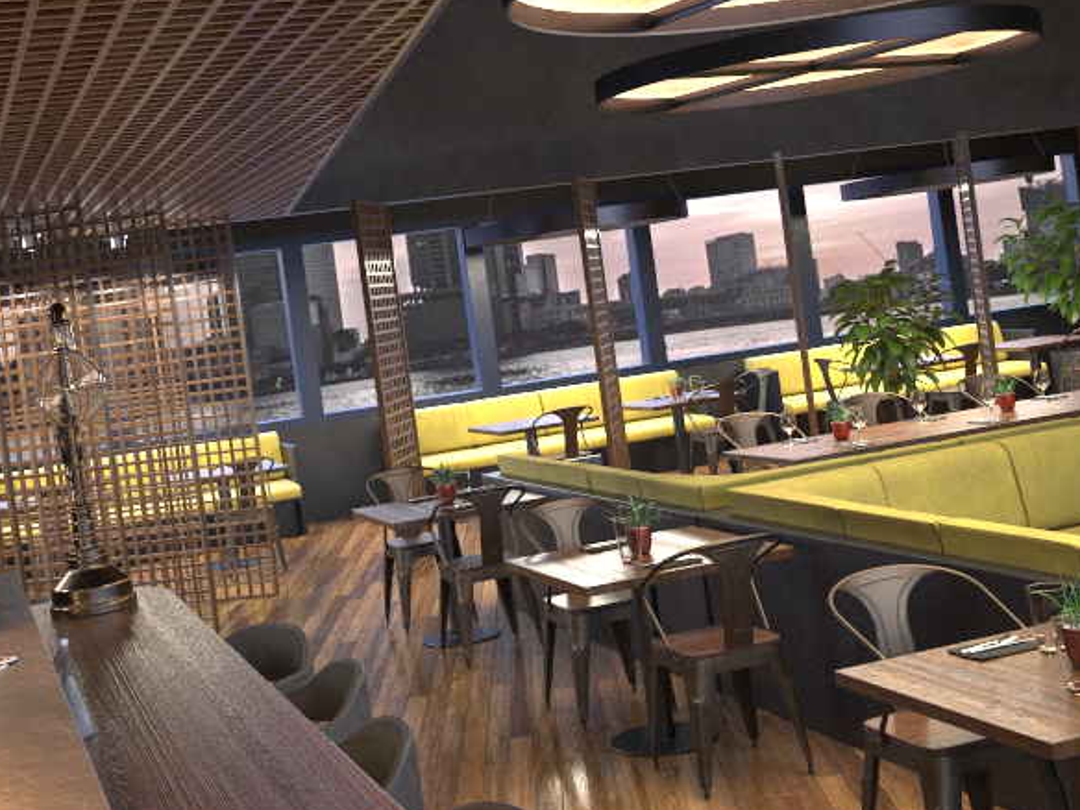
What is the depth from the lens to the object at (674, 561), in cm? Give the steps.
Opposite edges: (643, 566), (704, 559)
Real size parallel to the image plane ≈ 24.3 cm
Apparent size = √((704 − 643)² + (566 − 559)²) = 61 px
Focal length ≈ 1640 px
Depth = focal length × real size / apparent size = 1640 × 24.3 / 61 = 653.3 cm
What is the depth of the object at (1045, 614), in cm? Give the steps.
Opposite edges: (1043, 581), (1043, 652)
Real size parallel to the image plane ≈ 18.6 cm
Apparent size = 652 − 581 = 71 px
Depth = focal length × real size / apparent size = 1640 × 18.6 / 71 = 429.6 cm
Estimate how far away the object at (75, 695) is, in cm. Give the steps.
Opposite edges: (59, 640), (91, 738)
Real size parallel to the image plane ≈ 21.4 cm
Apparent size = √((91 − 59)² + (738 − 640)²) = 103 px
Depth = focal length × real size / apparent size = 1640 × 21.4 / 103 = 340.7 cm
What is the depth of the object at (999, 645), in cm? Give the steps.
Opposite edges: (951, 655), (1034, 636)
Real size parallel to the image plane ≈ 23.1 cm
Apparent size = √((1034 − 951)² + (655 − 636)²) = 85 px
Depth = focal length × real size / apparent size = 1640 × 23.1 / 85 = 445.7 cm
